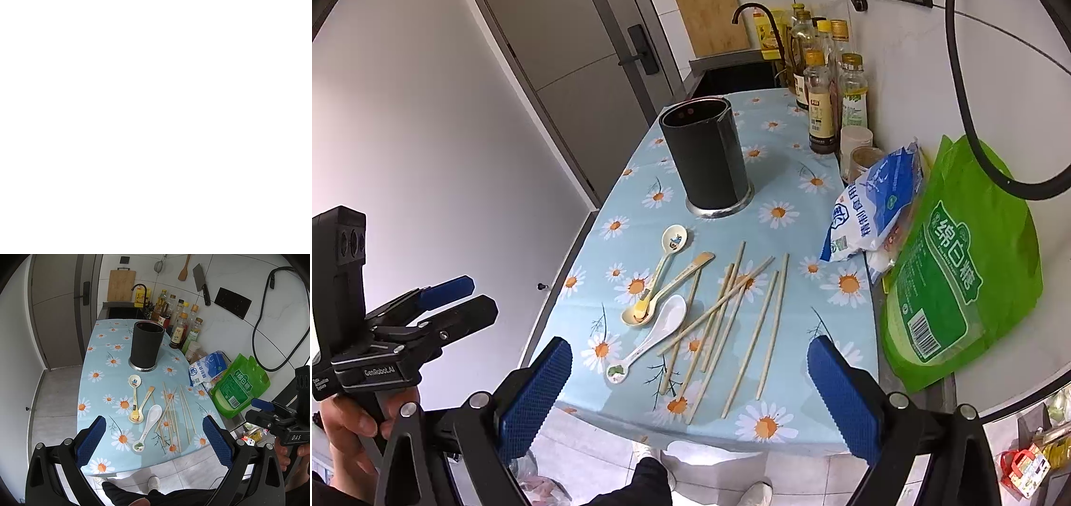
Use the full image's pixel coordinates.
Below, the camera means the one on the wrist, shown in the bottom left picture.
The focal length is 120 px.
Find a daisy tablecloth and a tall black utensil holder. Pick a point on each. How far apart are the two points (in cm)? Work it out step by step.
Daisy tablecloth: at (101, 378), depth: about 39.1 cm
Tall black utensil holder: at (146, 345), depth: about 37.8 cm
Difference across the image: about 19.5 cm
Depth difference = 39.1 - 37.8 = 1.3 cm
Distance = sqrt(difference across the image^2 + depth difference^2) = sqrt(19.5^2 + 1.3^2) = 19.5 cm
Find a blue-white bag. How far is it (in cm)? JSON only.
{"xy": [208, 368], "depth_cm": 44.7}
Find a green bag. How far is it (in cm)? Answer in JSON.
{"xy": [240, 386], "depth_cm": 33.1}
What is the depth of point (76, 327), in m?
1.075
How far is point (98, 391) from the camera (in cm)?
35.5
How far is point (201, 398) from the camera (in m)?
0.429
